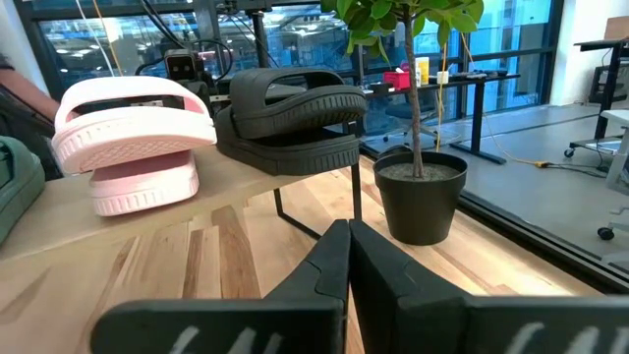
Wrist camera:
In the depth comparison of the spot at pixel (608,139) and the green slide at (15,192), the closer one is the green slide at (15,192).
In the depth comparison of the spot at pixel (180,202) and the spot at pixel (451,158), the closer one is the spot at pixel (180,202).
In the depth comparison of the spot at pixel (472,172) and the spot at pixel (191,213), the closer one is the spot at pixel (191,213).
